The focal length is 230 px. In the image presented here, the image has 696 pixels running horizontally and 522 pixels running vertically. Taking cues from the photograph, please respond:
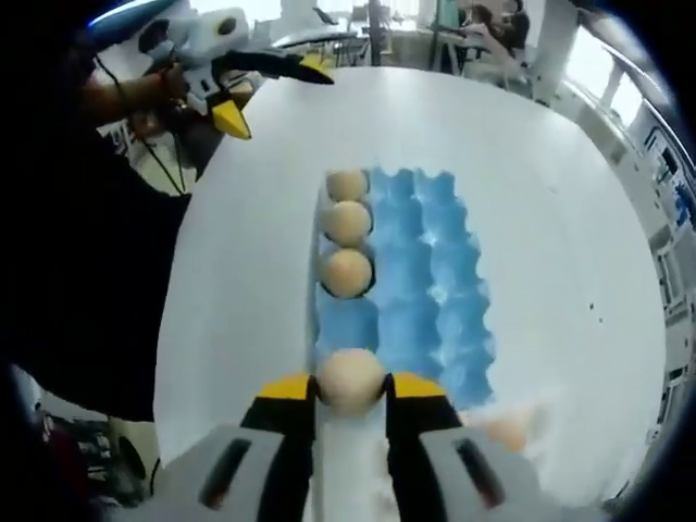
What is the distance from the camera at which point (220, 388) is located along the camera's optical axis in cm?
18.0

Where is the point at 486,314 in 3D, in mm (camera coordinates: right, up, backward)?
(134, -47, -195)

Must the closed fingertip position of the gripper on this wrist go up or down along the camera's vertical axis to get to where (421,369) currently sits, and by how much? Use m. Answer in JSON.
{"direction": "down", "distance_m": 0.023}

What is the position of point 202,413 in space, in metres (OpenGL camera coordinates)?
(-0.159, -0.156, -0.168)

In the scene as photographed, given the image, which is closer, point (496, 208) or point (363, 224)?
point (363, 224)

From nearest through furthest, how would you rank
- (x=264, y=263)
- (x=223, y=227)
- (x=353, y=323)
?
1. (x=353, y=323)
2. (x=264, y=263)
3. (x=223, y=227)

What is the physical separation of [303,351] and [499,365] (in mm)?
189

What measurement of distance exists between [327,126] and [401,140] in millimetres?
125

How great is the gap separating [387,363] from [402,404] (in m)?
0.080

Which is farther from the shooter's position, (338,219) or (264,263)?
(264,263)

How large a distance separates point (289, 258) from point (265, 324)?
2.85 inches

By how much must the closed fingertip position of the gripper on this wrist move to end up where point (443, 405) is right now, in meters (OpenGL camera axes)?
(0.023, 0.004, 0.058)

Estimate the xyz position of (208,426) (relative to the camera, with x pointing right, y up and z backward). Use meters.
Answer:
(-0.152, -0.169, -0.162)

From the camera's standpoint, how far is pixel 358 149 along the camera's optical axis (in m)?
0.295

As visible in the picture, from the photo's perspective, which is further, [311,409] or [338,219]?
[338,219]

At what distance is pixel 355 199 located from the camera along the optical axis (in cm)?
20.5

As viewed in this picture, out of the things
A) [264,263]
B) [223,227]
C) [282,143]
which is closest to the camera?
[264,263]

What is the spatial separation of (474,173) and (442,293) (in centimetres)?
21.2

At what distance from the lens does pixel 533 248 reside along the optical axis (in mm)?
221

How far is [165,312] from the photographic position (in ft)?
0.712

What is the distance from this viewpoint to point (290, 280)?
22.2cm

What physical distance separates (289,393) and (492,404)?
0.162 m

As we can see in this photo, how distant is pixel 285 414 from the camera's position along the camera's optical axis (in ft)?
0.217

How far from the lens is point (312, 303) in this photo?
0.211 m

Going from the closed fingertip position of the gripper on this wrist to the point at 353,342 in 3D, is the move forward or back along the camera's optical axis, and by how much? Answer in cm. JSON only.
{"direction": "forward", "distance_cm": 4.3}

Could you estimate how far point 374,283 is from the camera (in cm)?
17.4

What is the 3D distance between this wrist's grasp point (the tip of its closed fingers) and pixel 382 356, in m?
0.030
